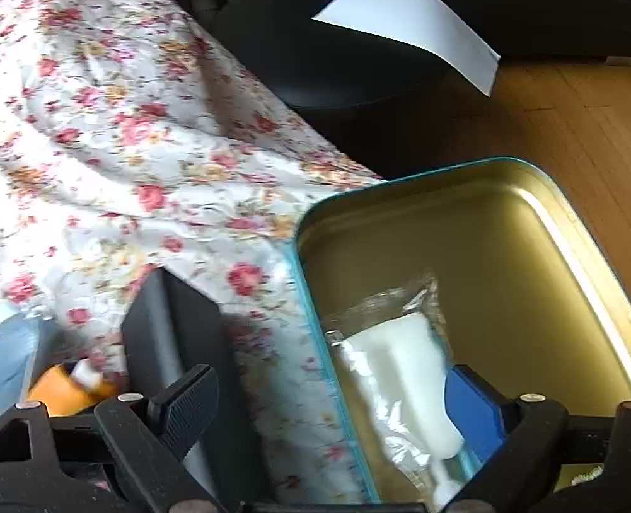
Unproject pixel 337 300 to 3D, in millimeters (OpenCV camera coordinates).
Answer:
(13, 27, 286)

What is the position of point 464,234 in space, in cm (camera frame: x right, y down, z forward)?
(10.4, -1.6, 31.6)

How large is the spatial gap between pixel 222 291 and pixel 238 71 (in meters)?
0.298

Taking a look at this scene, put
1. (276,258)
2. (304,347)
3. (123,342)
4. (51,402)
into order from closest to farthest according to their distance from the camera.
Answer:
(51,402) → (123,342) → (304,347) → (276,258)

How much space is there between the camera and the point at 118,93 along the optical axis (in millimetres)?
377

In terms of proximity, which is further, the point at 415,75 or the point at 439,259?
the point at 415,75

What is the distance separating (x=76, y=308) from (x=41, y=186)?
114mm

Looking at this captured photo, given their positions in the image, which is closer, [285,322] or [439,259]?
[285,322]

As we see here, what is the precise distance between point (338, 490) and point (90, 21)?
510 millimetres

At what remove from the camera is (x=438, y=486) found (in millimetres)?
218

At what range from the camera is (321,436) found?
0.244m

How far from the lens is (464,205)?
1.068 feet

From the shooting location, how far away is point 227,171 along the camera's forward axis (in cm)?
34.0

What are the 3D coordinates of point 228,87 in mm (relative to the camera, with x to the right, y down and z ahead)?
(-91, -175, 461)

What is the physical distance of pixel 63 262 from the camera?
291 millimetres

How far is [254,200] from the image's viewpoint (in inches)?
12.28

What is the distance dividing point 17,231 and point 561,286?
0.397 meters

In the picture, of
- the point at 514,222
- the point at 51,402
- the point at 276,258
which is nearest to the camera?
the point at 51,402

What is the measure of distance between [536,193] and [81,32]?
1.515ft

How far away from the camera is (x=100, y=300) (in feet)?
0.909

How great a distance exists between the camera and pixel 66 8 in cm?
42.9

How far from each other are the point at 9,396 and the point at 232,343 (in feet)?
0.445

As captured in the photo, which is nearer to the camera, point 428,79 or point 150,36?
point 150,36
